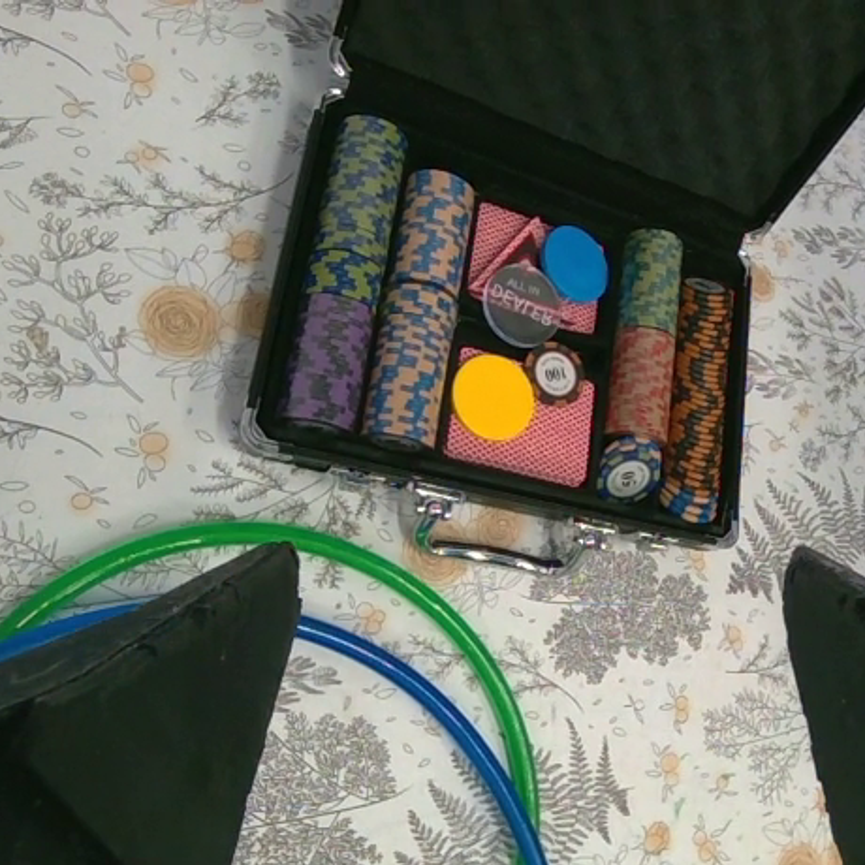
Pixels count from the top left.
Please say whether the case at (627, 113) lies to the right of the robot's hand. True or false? true
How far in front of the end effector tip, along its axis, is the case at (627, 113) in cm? 38.9 centimetres
